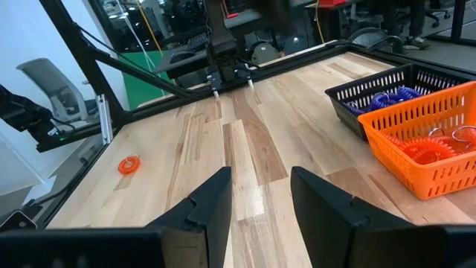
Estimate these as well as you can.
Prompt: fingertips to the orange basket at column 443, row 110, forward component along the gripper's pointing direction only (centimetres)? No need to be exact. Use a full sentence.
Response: Depth-wise, along the approach, the orange basket at column 443, row 110 lies in front of the fingers by 20 cm.

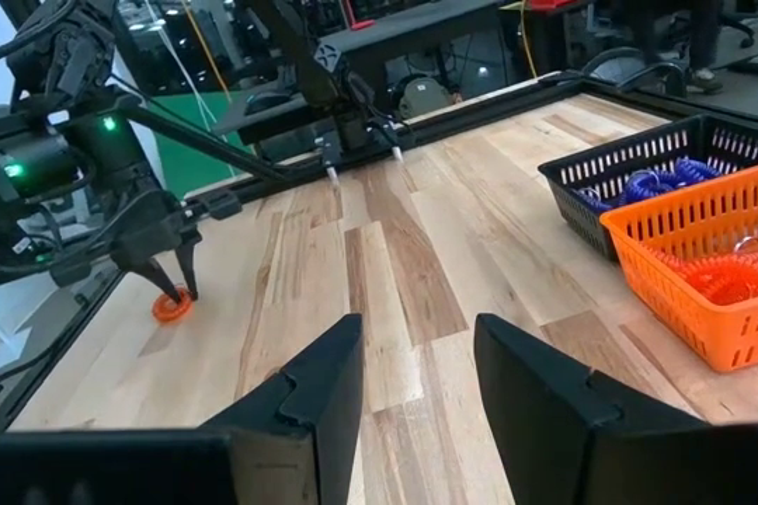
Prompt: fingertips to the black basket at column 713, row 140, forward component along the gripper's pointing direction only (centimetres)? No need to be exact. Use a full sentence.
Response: Depth-wise, along the approach, the black basket lies in front of the fingers by 30 cm.

